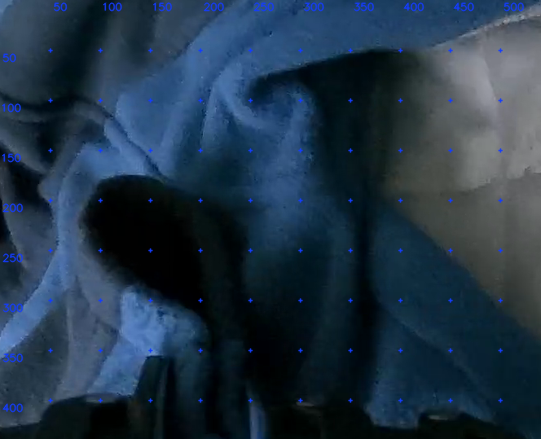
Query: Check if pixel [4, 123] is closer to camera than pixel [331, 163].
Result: No
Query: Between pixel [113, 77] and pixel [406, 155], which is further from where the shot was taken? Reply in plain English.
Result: I think pixel [113, 77].
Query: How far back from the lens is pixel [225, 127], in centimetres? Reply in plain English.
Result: Depth: 18 cm.
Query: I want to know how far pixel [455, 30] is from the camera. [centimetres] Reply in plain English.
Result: I'd say 15 cm.
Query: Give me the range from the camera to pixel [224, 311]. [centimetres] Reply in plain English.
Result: That's 13 cm.
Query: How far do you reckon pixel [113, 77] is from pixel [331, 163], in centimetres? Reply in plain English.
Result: About 13 cm, straight-line.
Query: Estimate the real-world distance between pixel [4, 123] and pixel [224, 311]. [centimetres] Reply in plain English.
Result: approx 19 cm
